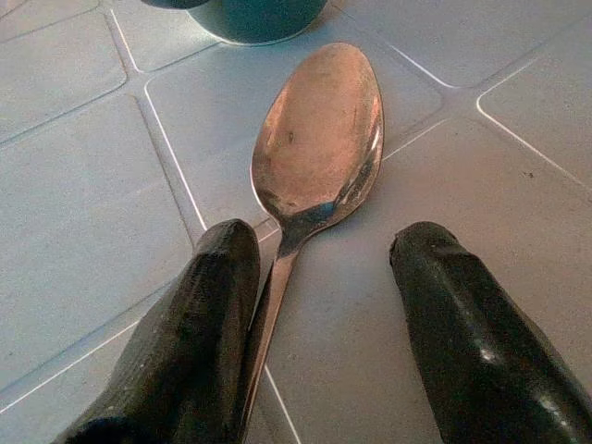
[request] Check which of the surface at x=296, y=425 and the surface at x=137, y=265 is farther from the camera.
[reply] The surface at x=137, y=265
[request] What's the as-the-crow-flies distance from the surface at x=264, y=261 to the surface at x=137, y=265? No need to be exact. Don't use digits.
[reply] Thirty-seven millimetres
[request] Of the surface at x=189, y=40 and the surface at x=397, y=273, which has the smaller depth?
[reply] The surface at x=397, y=273
[request] Find the distance between the surface at x=178, y=194 and the camera. No need to be exact. Don't use digits.
[reply] One hundred twenty-three millimetres
[request] Depth of the surface at x=369, y=230 from the viewer? No need to be exact. Don't use digits.
[reply] One hundred ten millimetres
[request] How far back from the lens is the surface at x=264, y=261? No need to be exact. Don't use digits.
[reply] One hundred seven millimetres
